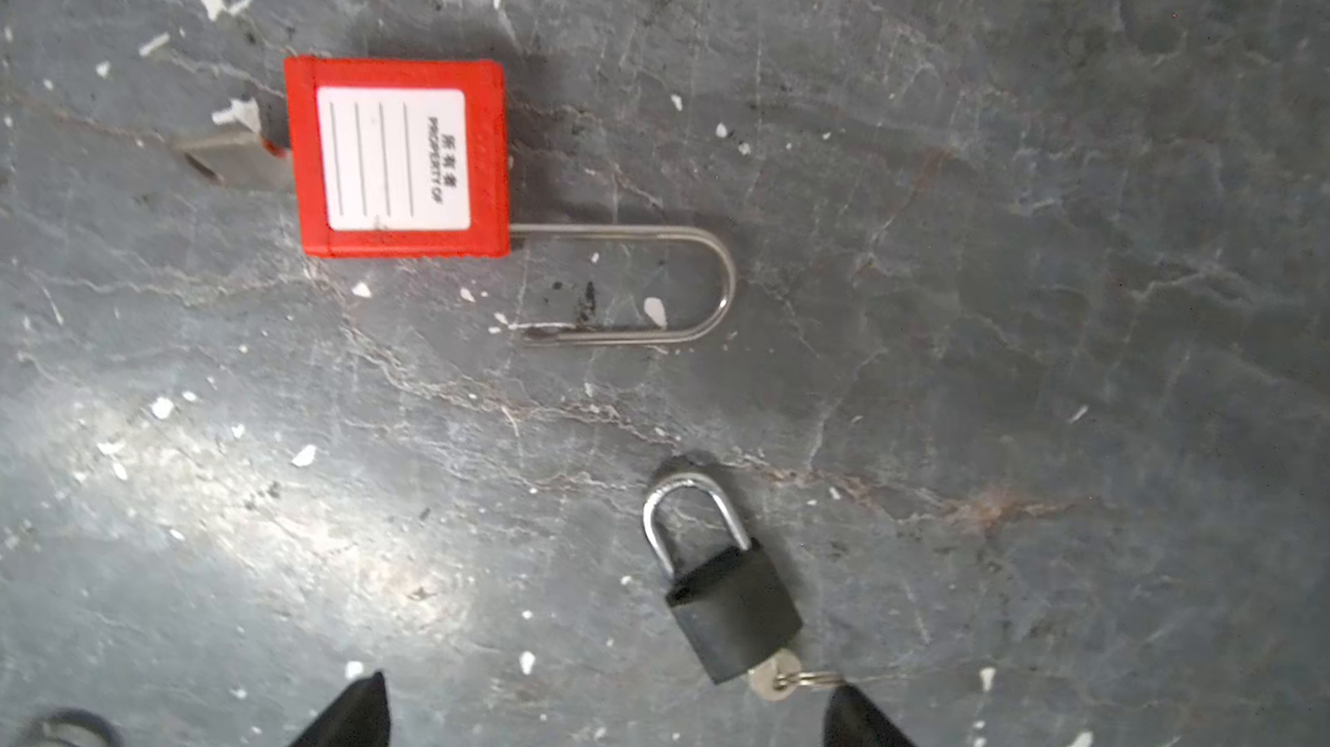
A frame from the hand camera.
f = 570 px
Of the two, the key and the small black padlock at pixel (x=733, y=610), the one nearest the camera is the key.
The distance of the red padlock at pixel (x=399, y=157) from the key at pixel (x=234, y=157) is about 4.0 cm.
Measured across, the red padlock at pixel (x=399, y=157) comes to 4.6 cm.
